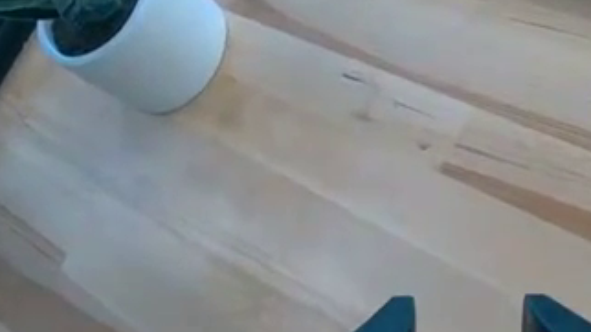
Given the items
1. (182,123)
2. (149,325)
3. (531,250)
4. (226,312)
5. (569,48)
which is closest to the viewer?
(531,250)

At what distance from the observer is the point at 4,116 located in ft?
1.84

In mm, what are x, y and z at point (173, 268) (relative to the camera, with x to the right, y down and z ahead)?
(-78, 69, 415)

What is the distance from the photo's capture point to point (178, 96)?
1.480ft

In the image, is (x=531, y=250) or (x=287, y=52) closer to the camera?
(x=531, y=250)

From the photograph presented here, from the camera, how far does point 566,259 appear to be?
0.932ft

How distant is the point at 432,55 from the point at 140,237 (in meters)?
0.23

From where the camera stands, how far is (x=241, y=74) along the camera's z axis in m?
0.44

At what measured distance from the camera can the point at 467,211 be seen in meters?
0.32

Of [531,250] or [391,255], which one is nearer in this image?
[531,250]

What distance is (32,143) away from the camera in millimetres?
531

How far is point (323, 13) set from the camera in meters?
0.42

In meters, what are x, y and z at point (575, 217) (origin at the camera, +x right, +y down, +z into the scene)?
(0.146, 0.026, 0.289)

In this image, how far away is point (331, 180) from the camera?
37.4 centimetres

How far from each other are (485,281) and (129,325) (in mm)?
243

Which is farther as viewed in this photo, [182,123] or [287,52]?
[182,123]

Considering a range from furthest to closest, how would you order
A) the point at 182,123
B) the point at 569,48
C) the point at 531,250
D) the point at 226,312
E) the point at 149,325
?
the point at 182,123, the point at 149,325, the point at 226,312, the point at 569,48, the point at 531,250

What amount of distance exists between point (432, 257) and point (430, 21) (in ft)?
0.50

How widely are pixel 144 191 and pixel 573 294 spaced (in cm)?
30.3

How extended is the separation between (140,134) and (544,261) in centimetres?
30.9

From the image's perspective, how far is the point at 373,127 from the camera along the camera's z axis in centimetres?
37.1

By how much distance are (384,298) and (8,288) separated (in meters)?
0.31

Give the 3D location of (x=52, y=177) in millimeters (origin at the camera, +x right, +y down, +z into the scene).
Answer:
(-182, 10, 506)
